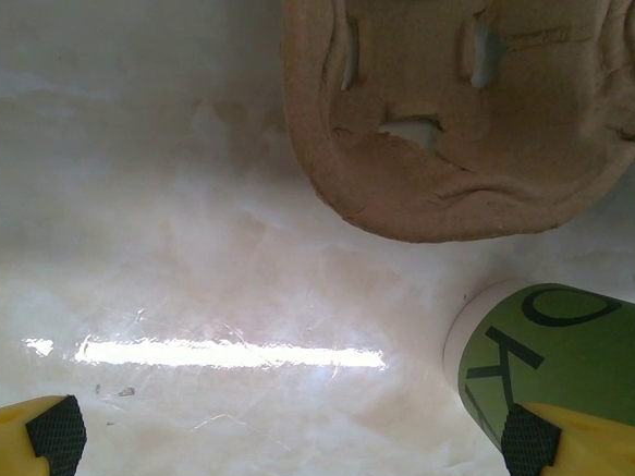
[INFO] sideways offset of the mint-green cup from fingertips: Right by 8.2 centimetres.
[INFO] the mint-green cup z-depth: 13.1 centimetres.
